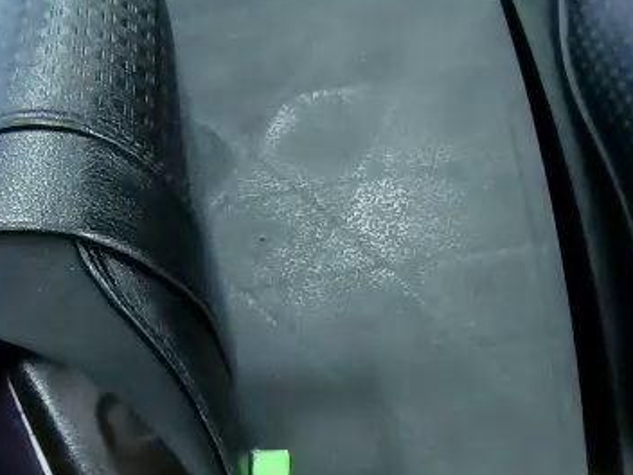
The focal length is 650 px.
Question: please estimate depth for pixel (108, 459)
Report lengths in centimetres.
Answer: 13.2 cm

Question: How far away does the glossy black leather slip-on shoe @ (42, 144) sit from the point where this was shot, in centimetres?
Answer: 10.9 cm

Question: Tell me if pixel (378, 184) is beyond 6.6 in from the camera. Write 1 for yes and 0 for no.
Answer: 1

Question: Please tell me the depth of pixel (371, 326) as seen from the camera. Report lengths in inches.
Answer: 8.7 in

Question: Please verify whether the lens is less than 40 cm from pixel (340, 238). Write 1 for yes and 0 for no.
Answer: 1

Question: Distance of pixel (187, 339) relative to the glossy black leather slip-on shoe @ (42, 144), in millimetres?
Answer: 44 mm

